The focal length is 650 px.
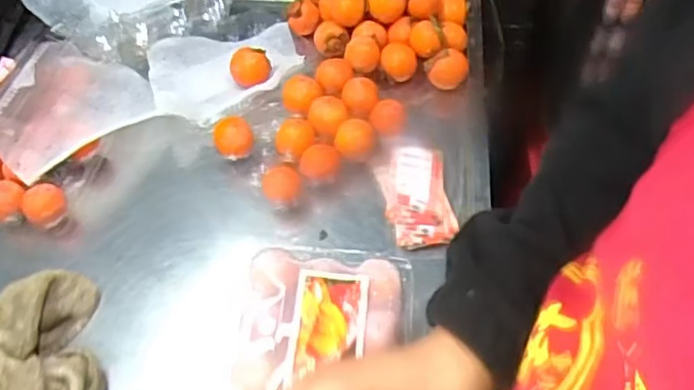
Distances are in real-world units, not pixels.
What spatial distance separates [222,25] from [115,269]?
1.145 ft

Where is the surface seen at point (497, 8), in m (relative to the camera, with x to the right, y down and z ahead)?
(0.213, -0.264, 0.920)

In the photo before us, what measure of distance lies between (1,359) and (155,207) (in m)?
0.23

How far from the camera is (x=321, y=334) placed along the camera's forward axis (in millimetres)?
517

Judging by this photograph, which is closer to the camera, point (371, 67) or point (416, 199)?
point (416, 199)

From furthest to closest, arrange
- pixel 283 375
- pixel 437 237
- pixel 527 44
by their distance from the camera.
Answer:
pixel 527 44, pixel 437 237, pixel 283 375

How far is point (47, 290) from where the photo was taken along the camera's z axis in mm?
518

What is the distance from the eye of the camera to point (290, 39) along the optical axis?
2.640 feet

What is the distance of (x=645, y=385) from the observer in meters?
0.22

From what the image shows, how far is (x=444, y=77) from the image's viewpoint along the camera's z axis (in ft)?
2.49

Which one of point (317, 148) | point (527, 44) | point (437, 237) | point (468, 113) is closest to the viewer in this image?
point (437, 237)

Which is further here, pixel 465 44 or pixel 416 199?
pixel 465 44

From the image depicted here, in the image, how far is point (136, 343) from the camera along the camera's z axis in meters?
0.65

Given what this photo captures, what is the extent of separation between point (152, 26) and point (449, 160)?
389 mm

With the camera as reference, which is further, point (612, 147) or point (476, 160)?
point (476, 160)

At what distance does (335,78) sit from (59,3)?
1.225 feet

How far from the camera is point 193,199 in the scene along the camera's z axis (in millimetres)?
692

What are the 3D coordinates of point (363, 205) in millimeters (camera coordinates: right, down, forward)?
(17, 10, 643)

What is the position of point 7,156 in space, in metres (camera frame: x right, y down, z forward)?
(-0.346, -0.039, 0.662)

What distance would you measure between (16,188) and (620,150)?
563 millimetres

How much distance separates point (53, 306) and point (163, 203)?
190mm

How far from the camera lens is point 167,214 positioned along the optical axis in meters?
0.69

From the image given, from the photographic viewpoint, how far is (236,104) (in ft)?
2.45
